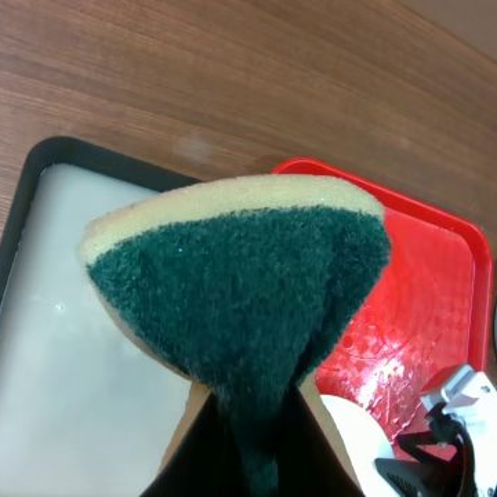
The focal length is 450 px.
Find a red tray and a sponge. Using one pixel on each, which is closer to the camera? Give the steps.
Red tray: at (417, 332), depth ~ 46.6 cm
Sponge: at (236, 264), depth ~ 7.5 cm
Compare the depths: 7.5 < 46.6
Answer: sponge
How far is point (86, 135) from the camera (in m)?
0.351
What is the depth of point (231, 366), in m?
0.078
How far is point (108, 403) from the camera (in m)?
0.332
